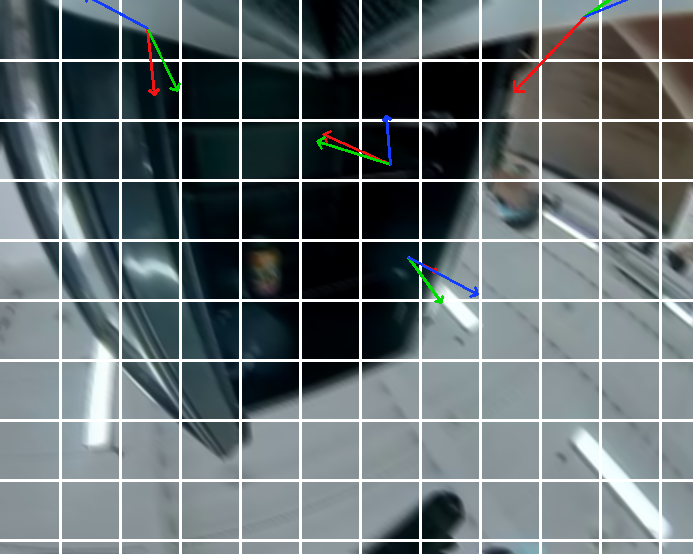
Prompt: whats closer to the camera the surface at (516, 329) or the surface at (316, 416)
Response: The surface at (316, 416).

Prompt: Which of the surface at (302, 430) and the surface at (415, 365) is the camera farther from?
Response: The surface at (415, 365).

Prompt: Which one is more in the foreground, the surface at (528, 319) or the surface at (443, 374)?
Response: The surface at (443, 374).

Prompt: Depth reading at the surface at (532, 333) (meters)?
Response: 3.36 m.

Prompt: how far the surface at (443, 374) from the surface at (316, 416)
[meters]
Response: 1.29 m.

